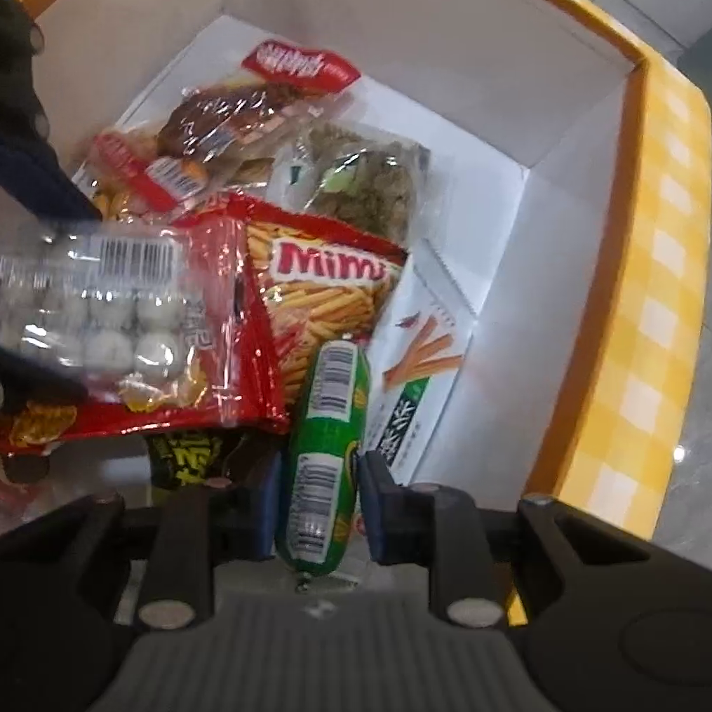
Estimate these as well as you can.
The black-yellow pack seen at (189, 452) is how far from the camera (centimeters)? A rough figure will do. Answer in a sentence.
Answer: The black-yellow pack seen at (189, 452) has a depth from the camera of 16 cm.
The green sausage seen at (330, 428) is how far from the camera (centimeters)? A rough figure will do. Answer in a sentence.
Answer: The green sausage seen at (330, 428) has a depth from the camera of 14 cm.
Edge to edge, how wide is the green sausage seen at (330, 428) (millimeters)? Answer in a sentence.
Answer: The estimated width of the green sausage seen at (330, 428) is 17 mm.
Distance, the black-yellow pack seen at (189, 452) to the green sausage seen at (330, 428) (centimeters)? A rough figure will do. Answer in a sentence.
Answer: The straight-line distance between the black-yellow pack seen at (189, 452) and the green sausage seen at (330, 428) is 5 cm.
